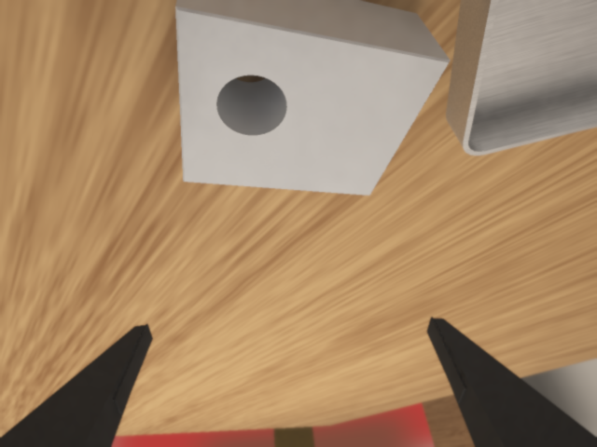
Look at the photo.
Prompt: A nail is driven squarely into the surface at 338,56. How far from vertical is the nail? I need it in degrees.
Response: Approx. 0 deg

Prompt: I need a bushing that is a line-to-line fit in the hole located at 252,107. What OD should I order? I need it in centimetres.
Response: Approx. 2 cm

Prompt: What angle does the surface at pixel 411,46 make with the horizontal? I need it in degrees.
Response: Approx. 90 deg

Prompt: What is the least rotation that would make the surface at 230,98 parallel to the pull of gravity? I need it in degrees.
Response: Approx. 0 deg

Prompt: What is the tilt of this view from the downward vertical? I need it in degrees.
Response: Approx. 54 deg

